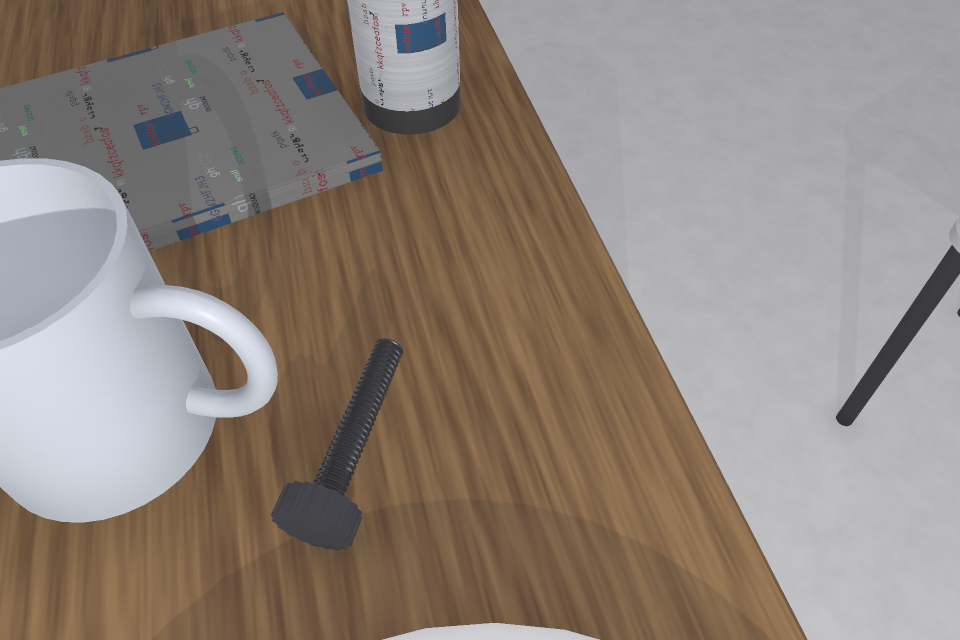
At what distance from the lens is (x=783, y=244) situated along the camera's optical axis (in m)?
1.609

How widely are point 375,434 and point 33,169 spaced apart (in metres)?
0.148

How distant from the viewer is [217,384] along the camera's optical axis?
31.3 centimetres

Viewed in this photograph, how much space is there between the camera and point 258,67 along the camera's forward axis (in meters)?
0.429

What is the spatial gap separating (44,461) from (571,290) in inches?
8.34

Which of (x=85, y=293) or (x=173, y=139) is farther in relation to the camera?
(x=173, y=139)

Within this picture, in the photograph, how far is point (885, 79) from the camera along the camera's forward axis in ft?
6.448

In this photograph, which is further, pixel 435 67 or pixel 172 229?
pixel 435 67

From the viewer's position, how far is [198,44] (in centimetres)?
44.4

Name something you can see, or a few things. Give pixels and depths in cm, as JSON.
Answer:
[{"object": "bolt", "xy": [326, 500], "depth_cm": 25.2}]

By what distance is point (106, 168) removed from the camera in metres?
0.377

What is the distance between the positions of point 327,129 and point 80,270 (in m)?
0.150

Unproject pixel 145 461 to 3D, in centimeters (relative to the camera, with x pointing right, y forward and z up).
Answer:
(-11.6, 26.6, -4.9)

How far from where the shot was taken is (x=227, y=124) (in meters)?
0.398

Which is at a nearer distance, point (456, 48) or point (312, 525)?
point (312, 525)

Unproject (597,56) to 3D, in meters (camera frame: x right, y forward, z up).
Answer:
(0.311, 2.039, 0.697)

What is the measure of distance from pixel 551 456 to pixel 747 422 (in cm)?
114.8

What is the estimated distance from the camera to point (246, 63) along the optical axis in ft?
1.416
